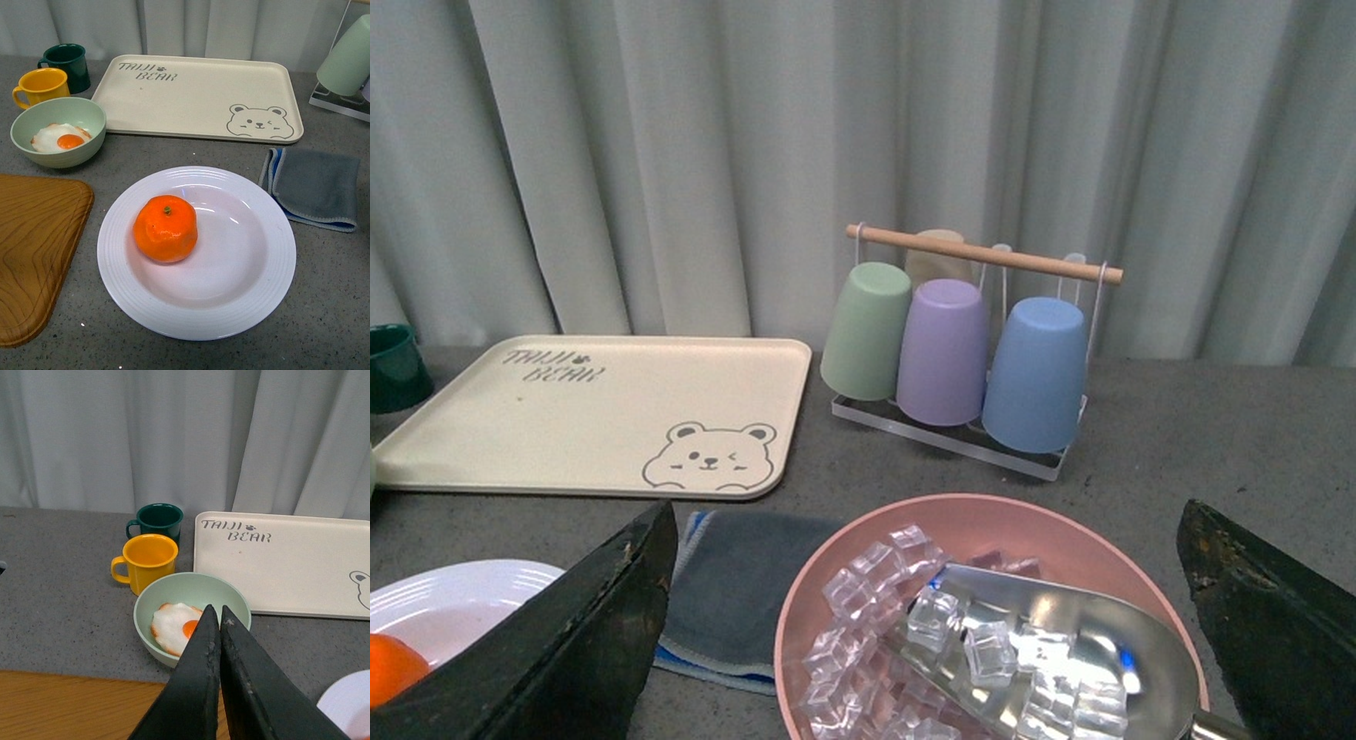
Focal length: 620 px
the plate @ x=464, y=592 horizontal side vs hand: left
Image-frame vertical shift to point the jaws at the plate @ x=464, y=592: down
